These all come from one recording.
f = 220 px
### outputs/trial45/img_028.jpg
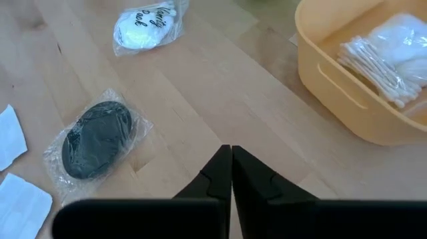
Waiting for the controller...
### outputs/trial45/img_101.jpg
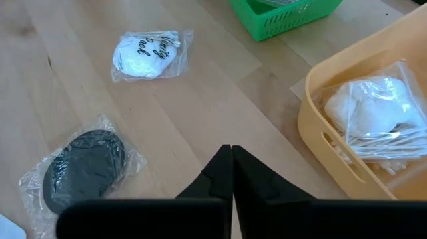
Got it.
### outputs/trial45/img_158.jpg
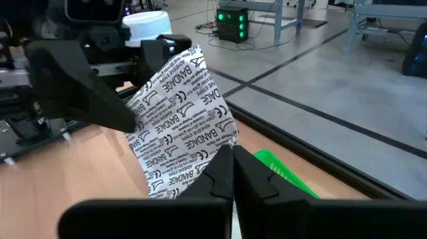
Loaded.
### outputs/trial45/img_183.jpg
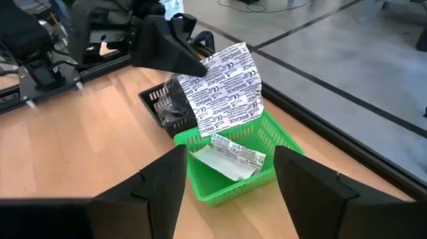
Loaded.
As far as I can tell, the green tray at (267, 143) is 359 millimeters from the camera.
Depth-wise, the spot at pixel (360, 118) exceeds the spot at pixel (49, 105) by 1044 millimeters.
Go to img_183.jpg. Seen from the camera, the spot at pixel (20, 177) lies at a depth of 359 millimeters.
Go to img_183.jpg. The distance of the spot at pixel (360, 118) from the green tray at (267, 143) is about 1526 millimeters.
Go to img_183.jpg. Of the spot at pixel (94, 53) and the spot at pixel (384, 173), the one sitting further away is the spot at pixel (384, 173).
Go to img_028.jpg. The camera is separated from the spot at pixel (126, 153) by 247 millimeters.
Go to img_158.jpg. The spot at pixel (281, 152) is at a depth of 386 millimeters.
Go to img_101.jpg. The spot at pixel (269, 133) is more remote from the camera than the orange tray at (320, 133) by 64 millimeters.
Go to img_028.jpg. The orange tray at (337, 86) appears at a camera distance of 168 millimeters.
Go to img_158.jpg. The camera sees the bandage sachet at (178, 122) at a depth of 130 millimeters.
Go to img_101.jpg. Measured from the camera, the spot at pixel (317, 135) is 190 millimeters away.
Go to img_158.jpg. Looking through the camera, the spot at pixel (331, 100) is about 1987 millimeters away.
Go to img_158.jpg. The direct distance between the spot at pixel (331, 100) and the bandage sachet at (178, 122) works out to 2173 millimeters.
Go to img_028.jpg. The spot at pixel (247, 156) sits 91 millimeters from the camera.
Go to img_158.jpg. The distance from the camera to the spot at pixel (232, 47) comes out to 3459 millimeters.
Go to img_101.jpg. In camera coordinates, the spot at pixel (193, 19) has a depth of 331 millimeters.
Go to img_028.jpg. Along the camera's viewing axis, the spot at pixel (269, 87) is 241 millimeters out.
